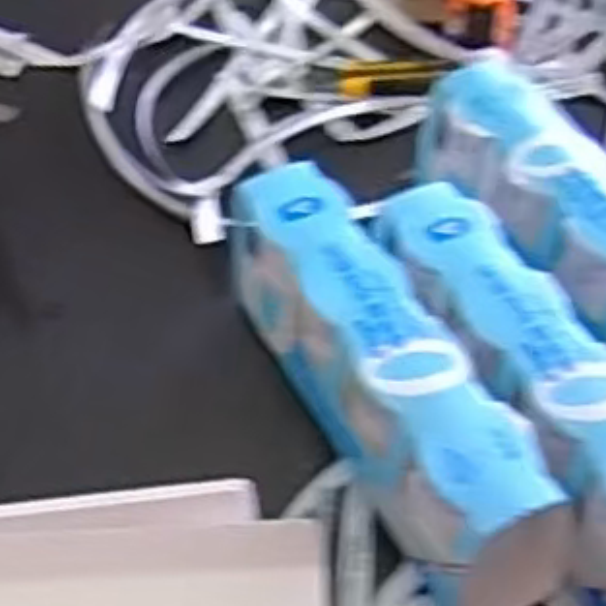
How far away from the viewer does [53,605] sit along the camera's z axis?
555 mm

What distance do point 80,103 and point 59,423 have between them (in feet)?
0.93

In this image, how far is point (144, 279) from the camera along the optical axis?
771mm

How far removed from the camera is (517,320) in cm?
62.1

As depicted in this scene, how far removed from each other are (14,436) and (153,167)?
0.23 m

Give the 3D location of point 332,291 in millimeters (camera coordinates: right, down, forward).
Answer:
(16, -6, 638)

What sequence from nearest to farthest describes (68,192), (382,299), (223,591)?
(223,591) < (382,299) < (68,192)

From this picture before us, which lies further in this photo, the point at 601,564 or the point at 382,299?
the point at 382,299

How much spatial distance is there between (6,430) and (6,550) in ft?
0.54

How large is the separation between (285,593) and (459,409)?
12.1cm

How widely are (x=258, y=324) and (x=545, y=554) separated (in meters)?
0.23

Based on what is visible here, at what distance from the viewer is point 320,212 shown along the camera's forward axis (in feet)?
2.24

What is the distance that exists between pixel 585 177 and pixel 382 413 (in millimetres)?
195

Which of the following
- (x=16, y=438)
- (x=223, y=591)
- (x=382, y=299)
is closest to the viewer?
(x=223, y=591)

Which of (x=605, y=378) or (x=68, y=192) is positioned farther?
(x=68, y=192)

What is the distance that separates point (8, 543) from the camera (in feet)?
1.85

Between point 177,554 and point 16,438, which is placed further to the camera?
point 16,438

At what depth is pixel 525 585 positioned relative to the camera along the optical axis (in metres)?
0.61

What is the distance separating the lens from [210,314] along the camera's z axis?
76.2 centimetres

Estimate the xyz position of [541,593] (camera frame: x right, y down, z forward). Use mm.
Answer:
(123, 150, 616)

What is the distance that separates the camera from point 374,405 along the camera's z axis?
600 millimetres

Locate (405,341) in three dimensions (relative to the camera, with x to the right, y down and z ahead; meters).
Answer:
(0.053, 0.020, 0.614)

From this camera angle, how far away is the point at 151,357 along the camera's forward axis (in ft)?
2.44
